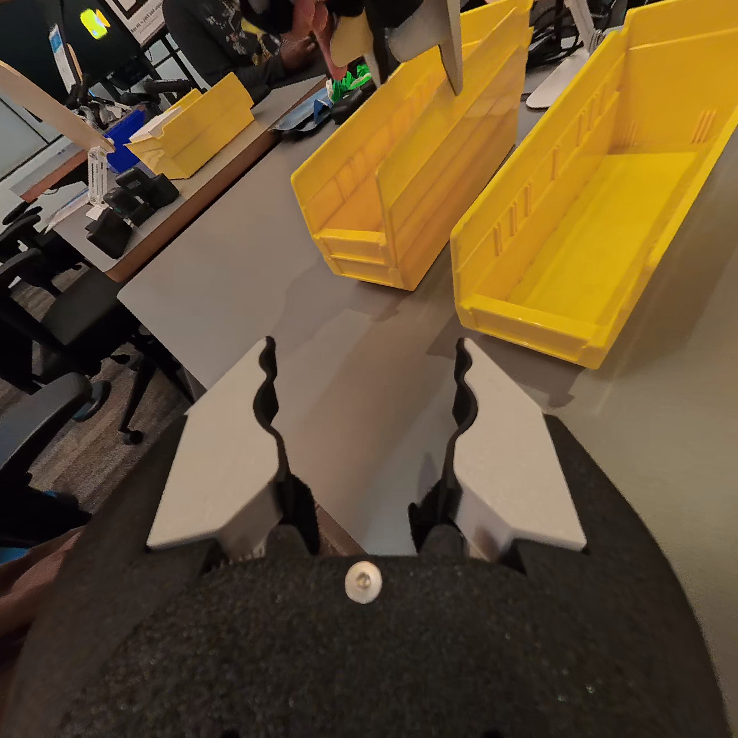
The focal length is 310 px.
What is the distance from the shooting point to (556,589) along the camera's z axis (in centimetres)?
5.2

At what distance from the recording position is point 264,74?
1.182m

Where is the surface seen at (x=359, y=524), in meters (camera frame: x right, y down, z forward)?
(-0.007, 0.113, 0.225)

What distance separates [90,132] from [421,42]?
1.116 metres

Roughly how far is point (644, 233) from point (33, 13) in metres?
4.125

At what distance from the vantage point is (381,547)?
212mm

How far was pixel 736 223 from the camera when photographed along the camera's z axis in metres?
0.236

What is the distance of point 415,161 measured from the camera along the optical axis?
24.8 centimetres

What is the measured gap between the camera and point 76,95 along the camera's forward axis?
146.2cm

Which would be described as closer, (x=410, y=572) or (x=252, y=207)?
(x=410, y=572)

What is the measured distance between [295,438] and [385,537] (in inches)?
4.72

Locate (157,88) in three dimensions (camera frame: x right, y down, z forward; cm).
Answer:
(-61.3, -81.2, 89.5)

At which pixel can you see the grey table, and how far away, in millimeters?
(247,287), 460 millimeters

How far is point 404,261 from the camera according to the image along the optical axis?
0.935 ft

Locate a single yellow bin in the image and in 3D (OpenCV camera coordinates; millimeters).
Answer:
(599,223), at (210, -132, 282)

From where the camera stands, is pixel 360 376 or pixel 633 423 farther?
pixel 360 376

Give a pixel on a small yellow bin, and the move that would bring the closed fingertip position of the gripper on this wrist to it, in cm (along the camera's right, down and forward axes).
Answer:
[200, 123], offset (-41.7, -59.1, 61.4)

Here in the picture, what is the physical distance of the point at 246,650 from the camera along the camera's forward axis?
4.3cm

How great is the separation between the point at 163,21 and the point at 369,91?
1.394 m

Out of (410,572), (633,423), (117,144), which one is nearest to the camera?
(410,572)
